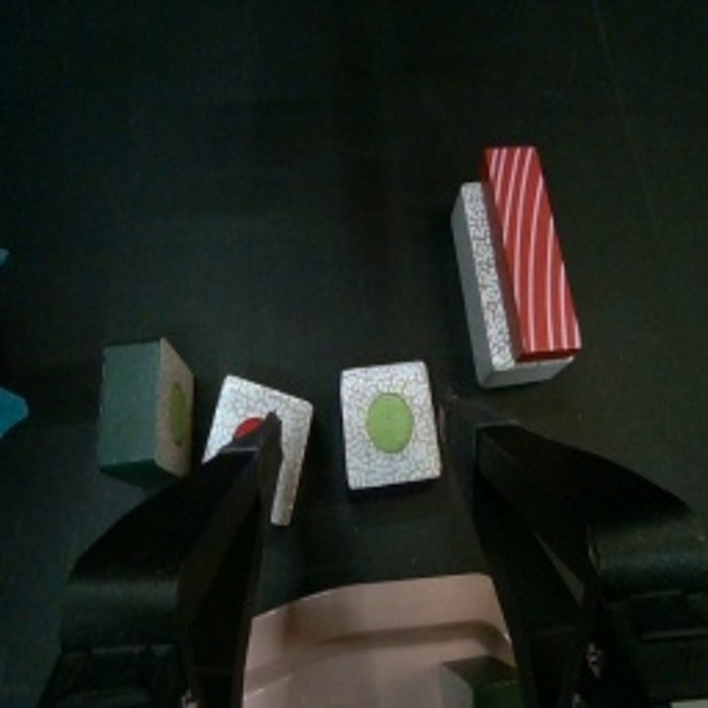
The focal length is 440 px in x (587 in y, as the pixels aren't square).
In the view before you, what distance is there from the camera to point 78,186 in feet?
0.687

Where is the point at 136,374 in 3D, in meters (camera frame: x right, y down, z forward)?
(-0.076, 0.005, 0.149)

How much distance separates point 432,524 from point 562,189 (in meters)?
0.143

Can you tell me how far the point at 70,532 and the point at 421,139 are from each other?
8.18 inches

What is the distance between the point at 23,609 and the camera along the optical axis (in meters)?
0.165

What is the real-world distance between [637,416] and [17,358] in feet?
0.894

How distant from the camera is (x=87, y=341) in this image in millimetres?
191

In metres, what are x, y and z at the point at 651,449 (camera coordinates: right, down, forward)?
(0.128, 0.030, 0.185)

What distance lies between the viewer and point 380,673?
159 millimetres

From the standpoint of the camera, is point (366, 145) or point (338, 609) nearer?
point (338, 609)

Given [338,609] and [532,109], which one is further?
[532,109]

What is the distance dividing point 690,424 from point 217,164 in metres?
0.237

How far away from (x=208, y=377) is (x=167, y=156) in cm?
9.1

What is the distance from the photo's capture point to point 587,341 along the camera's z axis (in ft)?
0.644

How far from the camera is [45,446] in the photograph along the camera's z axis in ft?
0.587

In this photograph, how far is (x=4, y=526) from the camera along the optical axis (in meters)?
0.172

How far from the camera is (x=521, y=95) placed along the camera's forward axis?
0.235 metres

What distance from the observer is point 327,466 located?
0.182 m

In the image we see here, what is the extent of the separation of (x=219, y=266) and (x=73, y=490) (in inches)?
3.64

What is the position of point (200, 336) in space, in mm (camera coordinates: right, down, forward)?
(-69, -7, 192)
